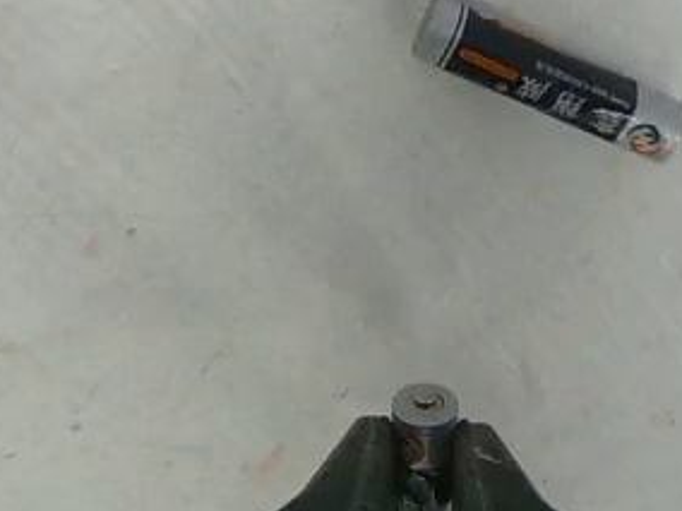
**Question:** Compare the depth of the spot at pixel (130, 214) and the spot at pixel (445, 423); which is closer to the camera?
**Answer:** the spot at pixel (445, 423)

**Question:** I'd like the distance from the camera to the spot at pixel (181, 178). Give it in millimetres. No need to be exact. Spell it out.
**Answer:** one hundred fifty-seven millimetres

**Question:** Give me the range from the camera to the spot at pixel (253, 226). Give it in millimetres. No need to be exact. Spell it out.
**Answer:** one hundred sixty-one millimetres

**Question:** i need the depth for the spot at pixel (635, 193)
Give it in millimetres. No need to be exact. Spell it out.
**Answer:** one hundred fifty-four millimetres

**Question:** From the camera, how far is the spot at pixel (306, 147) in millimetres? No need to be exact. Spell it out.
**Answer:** one hundred fifty-three millimetres

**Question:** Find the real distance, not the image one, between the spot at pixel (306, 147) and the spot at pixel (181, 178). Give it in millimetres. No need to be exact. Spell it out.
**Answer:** twenty-one millimetres

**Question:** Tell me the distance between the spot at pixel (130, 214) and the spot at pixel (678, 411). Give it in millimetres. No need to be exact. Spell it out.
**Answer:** one hundred six millimetres

